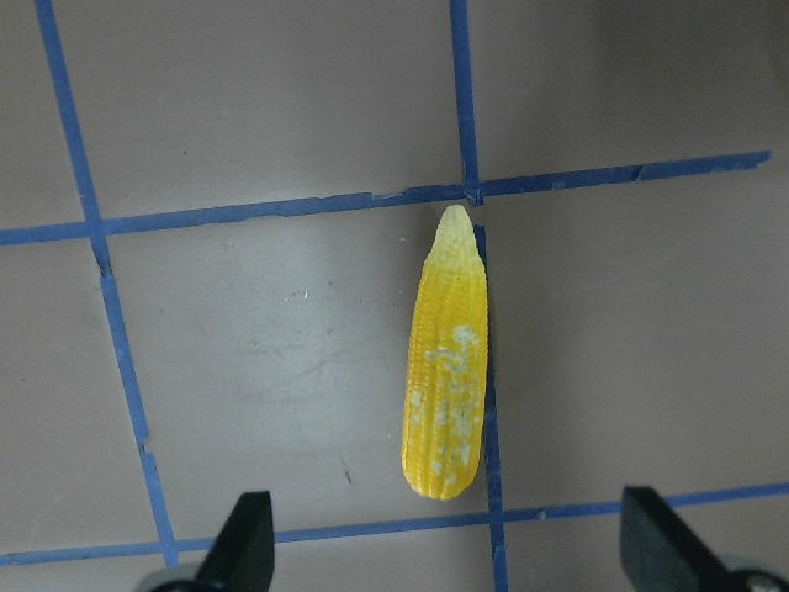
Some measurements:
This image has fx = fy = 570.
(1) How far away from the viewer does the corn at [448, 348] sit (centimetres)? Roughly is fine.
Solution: 33 cm
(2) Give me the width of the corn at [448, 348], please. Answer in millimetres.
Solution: 46 mm
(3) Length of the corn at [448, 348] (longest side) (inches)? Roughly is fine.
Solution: 7 in
